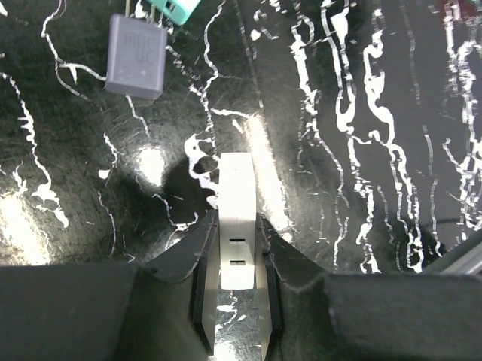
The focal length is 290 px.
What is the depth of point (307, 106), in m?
0.228
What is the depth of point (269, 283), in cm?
6.9
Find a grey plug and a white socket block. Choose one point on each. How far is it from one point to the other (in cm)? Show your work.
Grey plug: at (136, 56), depth ≈ 14.6 cm
White socket block: at (237, 188), depth ≈ 12.9 cm
Difference in the image plane ≈ 8.3 cm
Depth difference = 14.6 - 12.9 = 1.7 cm
Straight-line distance = √(difference in the image plane² + depth difference²) = √(8.3² + 1.7²) = 8.5 cm
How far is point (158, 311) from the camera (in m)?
0.049
